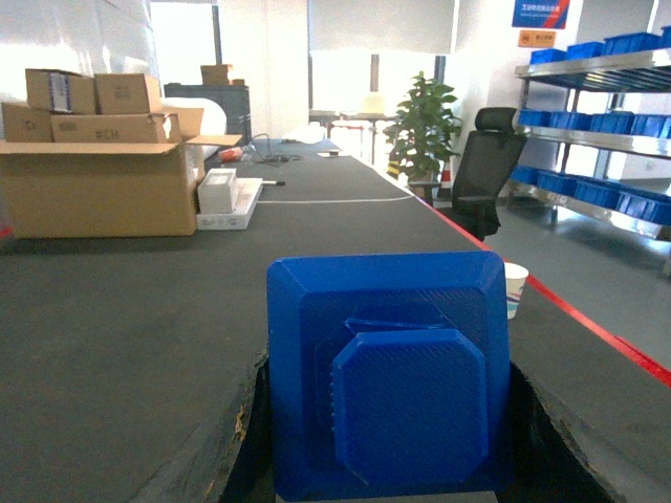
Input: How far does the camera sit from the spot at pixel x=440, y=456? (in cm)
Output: Approximately 7.6 centimetres.
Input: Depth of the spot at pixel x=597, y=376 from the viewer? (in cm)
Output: About 62.3 centimetres from the camera.
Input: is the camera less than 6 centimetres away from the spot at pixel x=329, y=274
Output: no
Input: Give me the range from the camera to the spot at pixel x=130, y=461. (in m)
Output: Depth: 0.464 metres.
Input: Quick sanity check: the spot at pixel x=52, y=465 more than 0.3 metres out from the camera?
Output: yes
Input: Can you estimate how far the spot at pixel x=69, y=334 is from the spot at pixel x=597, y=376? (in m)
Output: It comes to 0.839 metres.
